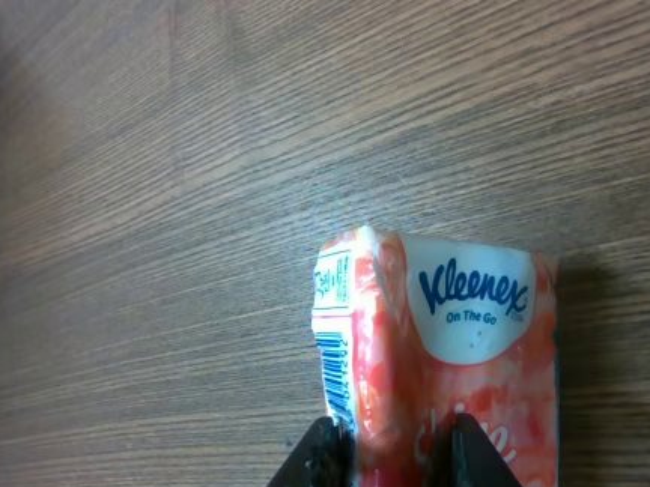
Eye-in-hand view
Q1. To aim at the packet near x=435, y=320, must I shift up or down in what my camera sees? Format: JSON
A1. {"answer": "up"}

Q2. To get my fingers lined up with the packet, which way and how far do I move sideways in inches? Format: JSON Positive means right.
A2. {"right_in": 0.3}

